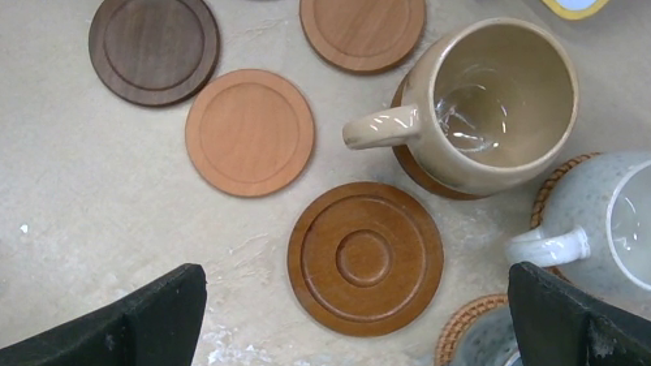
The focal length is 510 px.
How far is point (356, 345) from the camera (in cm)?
36.9
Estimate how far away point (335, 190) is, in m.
0.36
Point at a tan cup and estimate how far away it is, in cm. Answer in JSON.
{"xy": [486, 113], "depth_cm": 36.2}
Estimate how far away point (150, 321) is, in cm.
11.1
